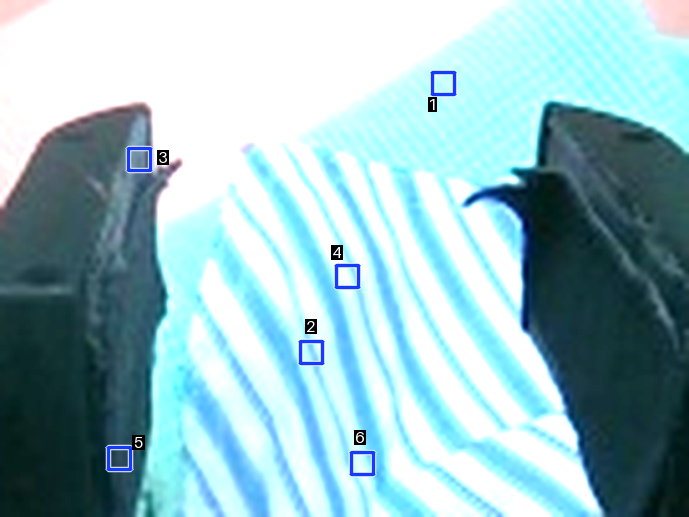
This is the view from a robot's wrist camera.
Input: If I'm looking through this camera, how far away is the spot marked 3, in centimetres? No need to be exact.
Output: about 11 cm
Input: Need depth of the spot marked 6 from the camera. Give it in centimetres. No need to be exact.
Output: about 18 cm
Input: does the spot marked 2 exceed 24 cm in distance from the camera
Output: no
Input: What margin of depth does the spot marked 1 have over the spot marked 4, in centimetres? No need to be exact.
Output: about 3 cm
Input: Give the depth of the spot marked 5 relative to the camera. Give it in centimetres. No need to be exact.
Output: about 9 cm
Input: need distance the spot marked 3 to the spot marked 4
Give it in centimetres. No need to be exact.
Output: about 9 cm
